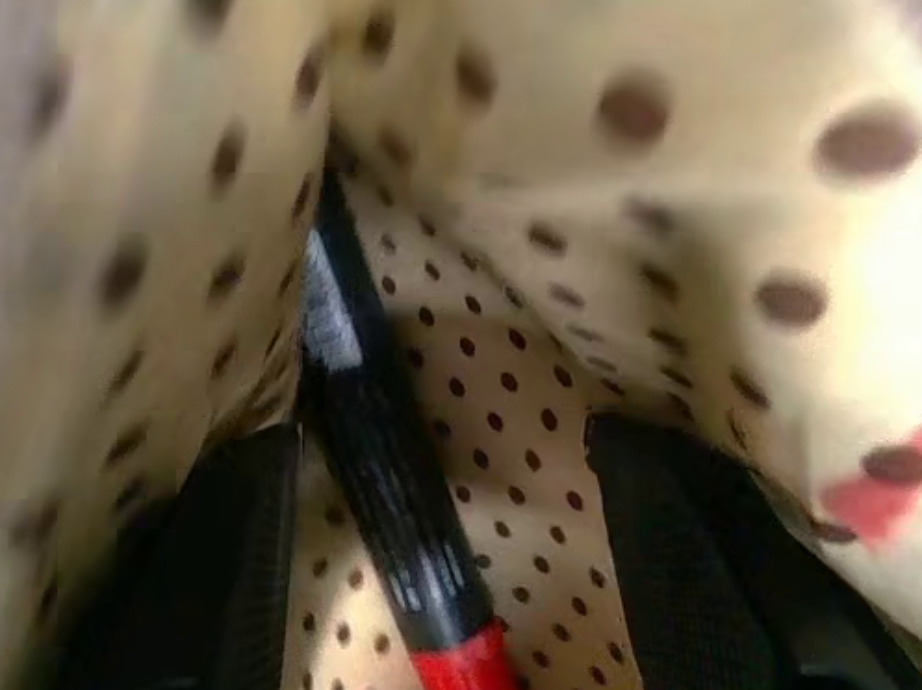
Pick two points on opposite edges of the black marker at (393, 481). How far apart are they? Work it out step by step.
Real size ≈ 1.7 cm
Edges: (345, 500), (441, 464)
Size in pixels = √((441 − 345)² + (500 − 464)²) = 103 px
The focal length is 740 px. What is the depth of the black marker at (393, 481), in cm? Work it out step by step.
Distance from the camera = focal length × real size ÷ size in pixels = 740 × 1.7 ÷ 103 = 12.2 cm
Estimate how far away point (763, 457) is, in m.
0.067
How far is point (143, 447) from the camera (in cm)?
6.6
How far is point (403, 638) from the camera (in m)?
0.127
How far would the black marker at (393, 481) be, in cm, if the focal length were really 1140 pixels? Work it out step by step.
Distance from the camera = focal length × real size ÷ size in pixels = 1140 × 1.7 ÷ 103 = 18.8 cm
